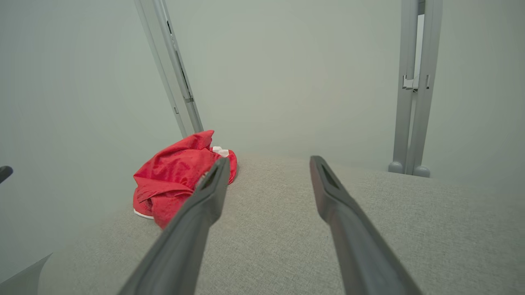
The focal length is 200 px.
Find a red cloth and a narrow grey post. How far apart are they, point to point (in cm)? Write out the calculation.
Red cloth: at (166, 177), depth ≈ 37.3 cm
Narrow grey post: at (418, 170), depth ≈ 59.4 cm
Offset across the image ≈ 64.1 cm
Depth offset = 59.4 − 37.3 = 22.1 cm
Total distance = √(offset across the image² + depth offset²) = √(64.1² + 22.1²) = 67.8 cm
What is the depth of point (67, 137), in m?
0.759
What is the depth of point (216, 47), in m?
0.891
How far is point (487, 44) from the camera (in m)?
0.414
